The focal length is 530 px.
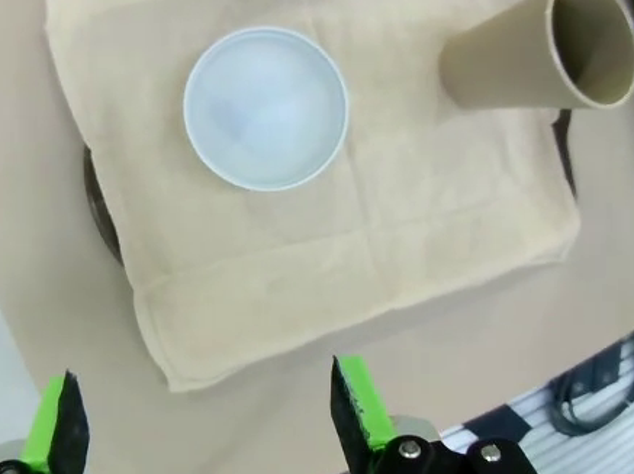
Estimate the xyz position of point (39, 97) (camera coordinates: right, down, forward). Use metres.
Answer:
(-0.216, -0.110, 0.364)

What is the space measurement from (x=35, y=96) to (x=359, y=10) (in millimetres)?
272

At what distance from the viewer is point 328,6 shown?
1.317 feet

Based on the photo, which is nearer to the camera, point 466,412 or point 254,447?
point 254,447

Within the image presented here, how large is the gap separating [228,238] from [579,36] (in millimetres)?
313

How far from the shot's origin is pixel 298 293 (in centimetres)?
42.7

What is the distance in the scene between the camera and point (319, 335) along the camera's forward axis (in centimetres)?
43.0

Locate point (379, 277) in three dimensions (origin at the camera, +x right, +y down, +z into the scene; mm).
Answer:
(53, 34, 439)

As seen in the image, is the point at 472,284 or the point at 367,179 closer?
the point at 367,179

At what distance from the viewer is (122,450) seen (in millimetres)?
423

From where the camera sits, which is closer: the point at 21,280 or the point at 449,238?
the point at 21,280

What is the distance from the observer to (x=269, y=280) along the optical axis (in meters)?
0.42

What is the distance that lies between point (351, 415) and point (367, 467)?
0.02 meters

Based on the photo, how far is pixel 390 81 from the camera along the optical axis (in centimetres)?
42.3

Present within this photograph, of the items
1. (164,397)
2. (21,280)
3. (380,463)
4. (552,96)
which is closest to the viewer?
(380,463)

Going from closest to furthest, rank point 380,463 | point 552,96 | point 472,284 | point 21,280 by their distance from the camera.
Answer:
point 380,463 → point 552,96 → point 21,280 → point 472,284

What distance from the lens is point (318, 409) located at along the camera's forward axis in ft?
1.50

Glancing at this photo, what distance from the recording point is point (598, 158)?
1.618 ft

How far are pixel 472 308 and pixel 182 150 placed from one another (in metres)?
0.30

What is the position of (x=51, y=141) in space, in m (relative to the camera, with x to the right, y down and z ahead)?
(-0.207, -0.075, 0.371)

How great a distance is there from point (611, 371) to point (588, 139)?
0.42 m

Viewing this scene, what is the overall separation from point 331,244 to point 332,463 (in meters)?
0.21

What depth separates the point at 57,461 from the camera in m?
0.10
